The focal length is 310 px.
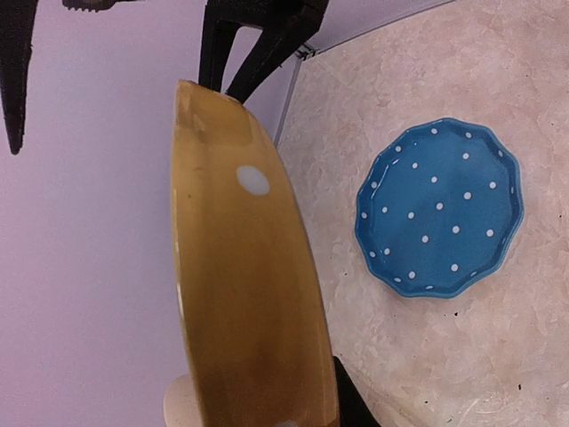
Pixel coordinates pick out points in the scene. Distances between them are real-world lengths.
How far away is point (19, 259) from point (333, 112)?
55.0cm

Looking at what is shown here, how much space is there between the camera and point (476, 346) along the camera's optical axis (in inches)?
9.32

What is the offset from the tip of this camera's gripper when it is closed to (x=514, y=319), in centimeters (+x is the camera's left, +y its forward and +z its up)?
(-20.3, 12.4, -4.4)

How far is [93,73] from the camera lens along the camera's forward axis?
1.337 ft

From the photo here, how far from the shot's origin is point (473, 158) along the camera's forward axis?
0.28 metres

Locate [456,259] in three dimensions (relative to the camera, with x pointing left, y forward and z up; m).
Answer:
(-0.166, 0.273, -0.044)

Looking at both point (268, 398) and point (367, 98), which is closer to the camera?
point (268, 398)

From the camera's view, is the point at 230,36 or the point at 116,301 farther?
the point at 116,301

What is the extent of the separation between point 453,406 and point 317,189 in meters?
0.35

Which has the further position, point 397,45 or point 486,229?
point 397,45

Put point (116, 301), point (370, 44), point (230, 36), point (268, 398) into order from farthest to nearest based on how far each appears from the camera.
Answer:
point (370, 44)
point (116, 301)
point (230, 36)
point (268, 398)

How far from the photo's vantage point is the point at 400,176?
13.89 inches

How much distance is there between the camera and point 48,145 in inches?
14.57

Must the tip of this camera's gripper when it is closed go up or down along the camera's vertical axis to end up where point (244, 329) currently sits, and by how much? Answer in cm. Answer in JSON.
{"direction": "up", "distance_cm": 2.9}

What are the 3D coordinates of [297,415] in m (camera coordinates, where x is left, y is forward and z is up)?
(-0.002, 0.056, -0.042)

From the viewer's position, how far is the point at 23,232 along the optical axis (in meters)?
0.35

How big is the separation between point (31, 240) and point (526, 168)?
2.059 ft

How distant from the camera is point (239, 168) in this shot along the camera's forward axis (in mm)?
72

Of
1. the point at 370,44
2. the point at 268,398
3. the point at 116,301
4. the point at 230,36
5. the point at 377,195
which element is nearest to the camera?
the point at 268,398

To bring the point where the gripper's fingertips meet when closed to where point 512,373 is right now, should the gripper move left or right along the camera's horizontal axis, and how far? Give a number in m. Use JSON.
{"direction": "right", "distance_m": 0.199}

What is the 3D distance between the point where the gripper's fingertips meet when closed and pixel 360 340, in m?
0.28

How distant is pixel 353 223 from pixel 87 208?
0.39 meters

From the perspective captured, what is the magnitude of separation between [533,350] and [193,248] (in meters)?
0.29

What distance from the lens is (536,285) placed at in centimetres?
21.2

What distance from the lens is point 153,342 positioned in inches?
18.80

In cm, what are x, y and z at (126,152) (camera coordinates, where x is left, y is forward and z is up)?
(25.3, 45.3, 9.8)

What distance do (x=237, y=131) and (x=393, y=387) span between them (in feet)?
1.04
